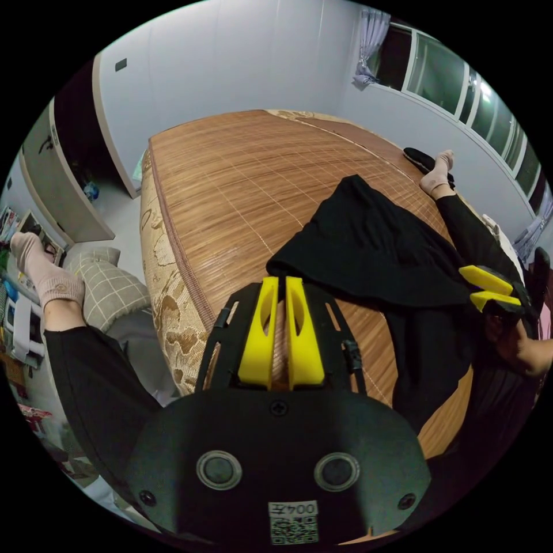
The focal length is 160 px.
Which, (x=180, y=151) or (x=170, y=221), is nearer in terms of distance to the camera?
(x=170, y=221)

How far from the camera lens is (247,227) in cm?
27.2

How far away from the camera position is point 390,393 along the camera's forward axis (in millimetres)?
165

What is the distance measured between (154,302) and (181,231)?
0.132 metres

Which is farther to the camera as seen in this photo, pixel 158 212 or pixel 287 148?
pixel 287 148

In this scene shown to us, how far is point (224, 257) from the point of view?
0.239 metres

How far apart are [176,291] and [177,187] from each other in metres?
0.291

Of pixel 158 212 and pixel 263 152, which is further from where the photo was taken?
pixel 263 152

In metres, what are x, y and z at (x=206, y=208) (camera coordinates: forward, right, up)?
(0.288, -0.142, 0.145)

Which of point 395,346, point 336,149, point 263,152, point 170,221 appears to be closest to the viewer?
point 395,346

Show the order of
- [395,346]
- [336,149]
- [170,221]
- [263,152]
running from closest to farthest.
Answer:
[395,346] < [170,221] < [263,152] < [336,149]

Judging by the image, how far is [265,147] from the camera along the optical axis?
465 millimetres

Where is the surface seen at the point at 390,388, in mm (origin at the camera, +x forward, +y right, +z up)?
(168, 162, -154)

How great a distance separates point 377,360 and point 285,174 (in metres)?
0.450

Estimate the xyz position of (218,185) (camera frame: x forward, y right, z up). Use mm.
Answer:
(327, -138, 222)

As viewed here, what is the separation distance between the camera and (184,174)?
350 mm

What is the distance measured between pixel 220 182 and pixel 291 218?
8.01 inches

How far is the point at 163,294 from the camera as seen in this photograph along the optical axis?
0.217 metres

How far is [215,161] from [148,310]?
0.466 metres

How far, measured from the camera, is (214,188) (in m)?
0.321

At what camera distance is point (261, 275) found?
230 mm

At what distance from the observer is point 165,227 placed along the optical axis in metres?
0.262

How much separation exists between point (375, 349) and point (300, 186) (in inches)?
14.60
